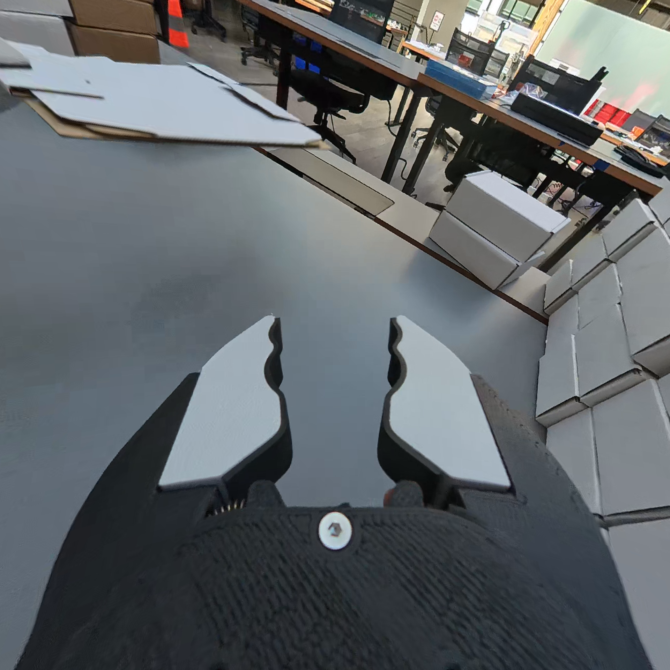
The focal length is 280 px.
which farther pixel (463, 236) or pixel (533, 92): pixel (533, 92)
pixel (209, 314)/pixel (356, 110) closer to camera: pixel (209, 314)
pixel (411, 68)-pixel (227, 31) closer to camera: pixel (411, 68)
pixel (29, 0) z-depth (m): 0.42
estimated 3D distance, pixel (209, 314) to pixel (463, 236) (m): 0.41
